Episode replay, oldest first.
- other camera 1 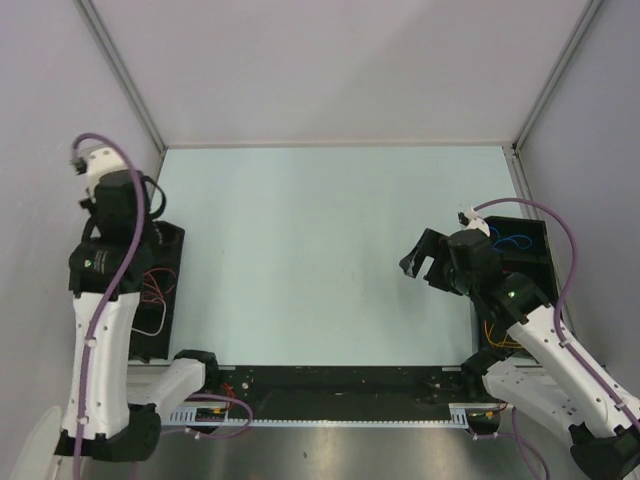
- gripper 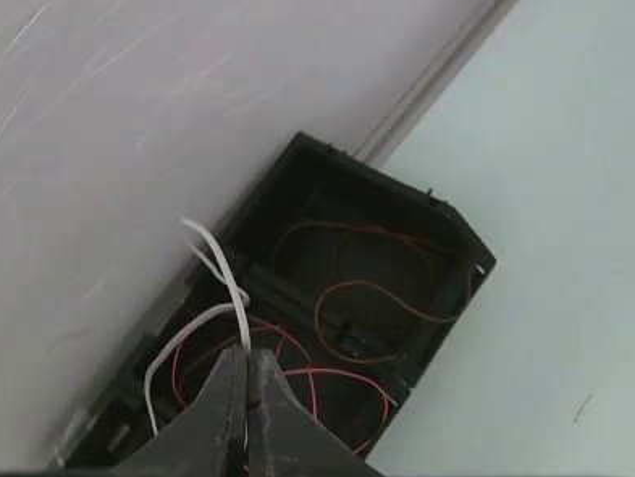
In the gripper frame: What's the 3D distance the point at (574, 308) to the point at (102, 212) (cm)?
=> My estimate is 36.3 cm.
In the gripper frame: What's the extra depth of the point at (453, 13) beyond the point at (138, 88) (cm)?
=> About 29.3 cm further away.
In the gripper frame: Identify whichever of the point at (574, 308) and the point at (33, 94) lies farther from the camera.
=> The point at (574, 308) is more distant.
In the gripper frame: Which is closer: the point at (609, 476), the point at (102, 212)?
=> The point at (102, 212), I think.
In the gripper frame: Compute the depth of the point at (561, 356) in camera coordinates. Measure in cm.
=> Depth: 49.5 cm.
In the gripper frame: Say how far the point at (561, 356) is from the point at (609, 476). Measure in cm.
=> 9.0 cm
